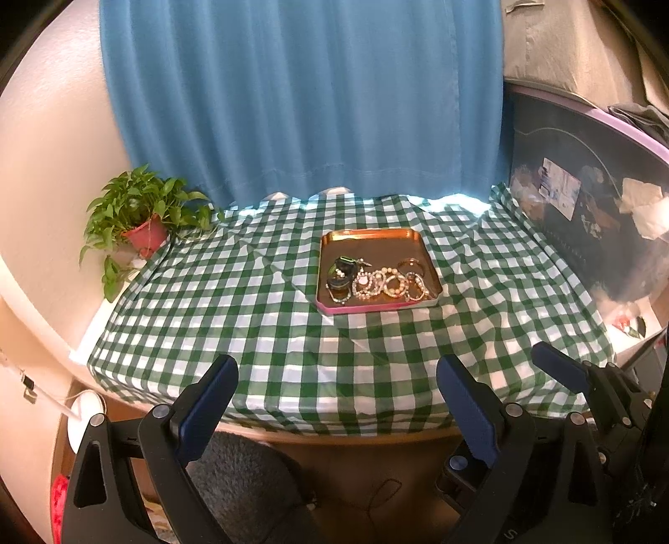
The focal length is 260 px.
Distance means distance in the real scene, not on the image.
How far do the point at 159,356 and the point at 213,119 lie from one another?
2.153 feet

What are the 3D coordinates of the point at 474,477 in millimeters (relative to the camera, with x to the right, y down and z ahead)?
(52, 73, 65)

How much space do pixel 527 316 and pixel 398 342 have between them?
0.943 feet

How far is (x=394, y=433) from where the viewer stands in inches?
17.36

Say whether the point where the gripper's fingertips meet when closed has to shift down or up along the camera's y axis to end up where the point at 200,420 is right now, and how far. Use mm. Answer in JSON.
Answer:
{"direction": "down", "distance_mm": 18}

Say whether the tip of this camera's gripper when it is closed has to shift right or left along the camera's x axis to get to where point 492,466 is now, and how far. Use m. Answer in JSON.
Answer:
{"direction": "right", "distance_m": 0.052}

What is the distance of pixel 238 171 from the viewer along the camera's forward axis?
708 millimetres

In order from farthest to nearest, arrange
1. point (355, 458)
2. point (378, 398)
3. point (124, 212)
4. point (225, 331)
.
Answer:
point (355, 458)
point (124, 212)
point (225, 331)
point (378, 398)

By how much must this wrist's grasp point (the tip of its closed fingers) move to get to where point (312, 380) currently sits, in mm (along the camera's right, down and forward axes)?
(-37, 121, 261)

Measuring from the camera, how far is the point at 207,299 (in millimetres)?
545

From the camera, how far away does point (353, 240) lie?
646 millimetres

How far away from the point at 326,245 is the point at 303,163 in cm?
28.0

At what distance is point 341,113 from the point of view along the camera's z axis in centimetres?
61.6

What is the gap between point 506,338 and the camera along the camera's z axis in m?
0.397

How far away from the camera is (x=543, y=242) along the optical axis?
52.3 centimetres

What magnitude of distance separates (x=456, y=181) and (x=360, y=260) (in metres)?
0.428

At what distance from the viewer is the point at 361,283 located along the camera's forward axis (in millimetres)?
532

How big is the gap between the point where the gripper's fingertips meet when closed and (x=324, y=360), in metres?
0.303

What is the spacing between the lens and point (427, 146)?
62.0 cm

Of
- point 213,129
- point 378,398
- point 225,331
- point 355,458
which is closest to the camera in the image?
point 378,398

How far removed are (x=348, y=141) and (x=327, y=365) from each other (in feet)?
1.993

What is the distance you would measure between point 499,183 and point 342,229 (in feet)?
1.924

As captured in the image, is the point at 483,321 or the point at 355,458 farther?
the point at 355,458

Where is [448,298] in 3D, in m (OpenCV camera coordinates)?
(0.226, 0.031, 0.479)

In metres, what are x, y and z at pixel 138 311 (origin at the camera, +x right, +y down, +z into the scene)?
(-0.527, 0.075, 0.537)

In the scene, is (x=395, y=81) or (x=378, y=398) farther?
(x=395, y=81)
